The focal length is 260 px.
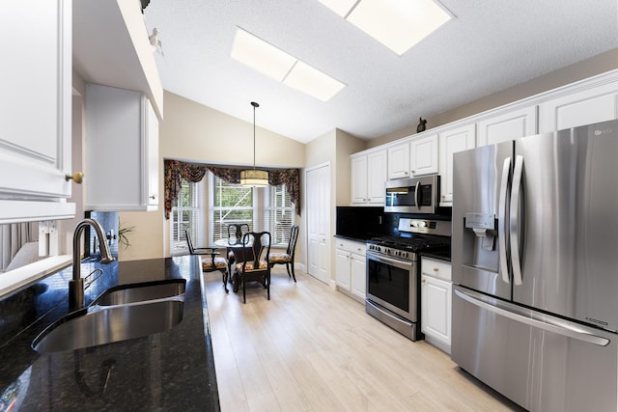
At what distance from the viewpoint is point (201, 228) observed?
16.9ft

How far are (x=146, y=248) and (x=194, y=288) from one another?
10.8 feet

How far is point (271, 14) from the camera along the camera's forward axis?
84.5 inches

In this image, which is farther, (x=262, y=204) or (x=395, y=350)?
(x=262, y=204)

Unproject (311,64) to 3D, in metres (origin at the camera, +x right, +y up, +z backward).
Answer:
(0.02, 1.46, -2.67)

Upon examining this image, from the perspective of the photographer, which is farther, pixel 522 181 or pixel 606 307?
pixel 522 181

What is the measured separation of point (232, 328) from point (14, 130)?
110 inches

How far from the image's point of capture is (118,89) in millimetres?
1447

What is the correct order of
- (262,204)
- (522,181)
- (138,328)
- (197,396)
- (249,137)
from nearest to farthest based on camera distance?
(197,396) < (138,328) < (522,181) < (249,137) < (262,204)

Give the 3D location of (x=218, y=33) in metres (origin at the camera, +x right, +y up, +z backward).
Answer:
(-0.88, 1.68, -2.52)

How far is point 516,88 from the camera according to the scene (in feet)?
7.95

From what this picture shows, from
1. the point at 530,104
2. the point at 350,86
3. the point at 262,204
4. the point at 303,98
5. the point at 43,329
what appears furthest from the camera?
the point at 262,204

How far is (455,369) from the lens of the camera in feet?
7.00

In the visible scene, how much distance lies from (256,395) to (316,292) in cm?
218

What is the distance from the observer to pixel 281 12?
2.10 metres

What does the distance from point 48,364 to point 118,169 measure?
978mm

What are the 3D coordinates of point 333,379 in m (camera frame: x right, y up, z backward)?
(0.19, -1.36, -2.02)

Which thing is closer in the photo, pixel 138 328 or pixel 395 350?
pixel 138 328

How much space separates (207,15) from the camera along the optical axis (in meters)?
2.34

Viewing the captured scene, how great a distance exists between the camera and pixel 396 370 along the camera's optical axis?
212 centimetres

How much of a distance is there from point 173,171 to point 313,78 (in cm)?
290

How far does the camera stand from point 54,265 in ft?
4.38

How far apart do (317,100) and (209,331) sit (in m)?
3.10
